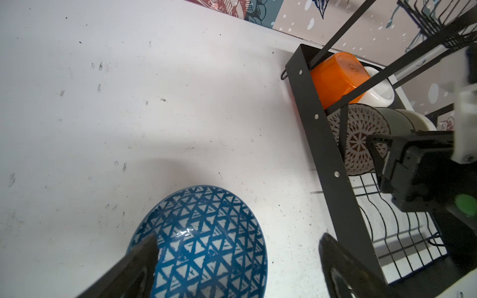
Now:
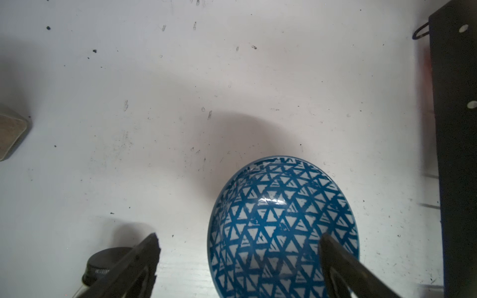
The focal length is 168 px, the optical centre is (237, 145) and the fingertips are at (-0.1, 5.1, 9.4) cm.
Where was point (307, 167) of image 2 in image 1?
[214, 191]
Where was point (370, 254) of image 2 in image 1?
[295, 248]
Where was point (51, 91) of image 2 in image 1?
out of view
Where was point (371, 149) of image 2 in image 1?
[274, 162]
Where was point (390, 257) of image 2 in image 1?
[309, 245]
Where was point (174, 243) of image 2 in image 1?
out of view
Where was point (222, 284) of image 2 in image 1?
out of view
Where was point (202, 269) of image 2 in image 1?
out of view
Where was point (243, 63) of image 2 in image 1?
[154, 114]
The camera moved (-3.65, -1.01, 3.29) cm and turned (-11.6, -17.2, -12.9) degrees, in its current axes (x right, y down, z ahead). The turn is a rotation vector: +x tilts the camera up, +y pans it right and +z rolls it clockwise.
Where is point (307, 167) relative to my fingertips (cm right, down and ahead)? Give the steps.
Match in image 1: (214, 191)
Lens distortion: small
Corrected for the turn = (214, 191) rotated by (11.6, 17.2, 12.9) degrees = (259, 155)
Shift in x = 259 − 307 = -48 px
Pixels from centre = 259 − 237 = 22 px
Depth = (focal length × move right − pixels from centre × move ahead) ÷ shift = (168 × (-3.65) − 22 × 3.29) ÷ (-48) = (-613.2 − 72.38) ÷ (-48) = -685.58 ÷ (-48) = 14.3 cm
Right of the camera = (x − centre x) × depth ÷ focal length = (307 − 237) × 14.3 ÷ 168 = 6.0 cm
Down from the camera = (y − centre y) × depth ÷ focal length = (167 − 145) × 14.3 ÷ 168 = 1.9 cm
From the fingertips = (right, down, depth) − fingertips = (6.0, 1.9, 14.3) − (-0.1, 5.1, 9.4) = (6.1, -3.2, 4.9) cm
Would the fingertips close on that exact spot? no
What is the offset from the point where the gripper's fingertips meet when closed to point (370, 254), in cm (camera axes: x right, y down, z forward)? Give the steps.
Match in image 1: (295, 248)
Lens distortion: small
Corrected for the turn = (295, 248) rotated by (11.6, 17.2, 12.9) degrees = (326, 232)
Shift in x = 326 − 370 = -44 px
Pixels from centre = 326 − 237 = 89 px
Depth = (focal length × move right − pixels from centre × move ahead) ÷ shift = (168 × (-3.65) − 89 × 3.29) ÷ (-44) = (-613.2 − 292.81) ÷ (-44) = -906.01 ÷ (-44) = 20.6 cm
Right of the camera ≈ 16.4 cm
Down from the camera ≈ 12.6 cm
From the fingertips = (right, down, depth) − fingertips = (16.4, 12.6, 20.6) − (-0.1, 5.1, 9.4) = (16.5, 7.5, 11.2) cm
Would the fingertips close on that exact spot? no
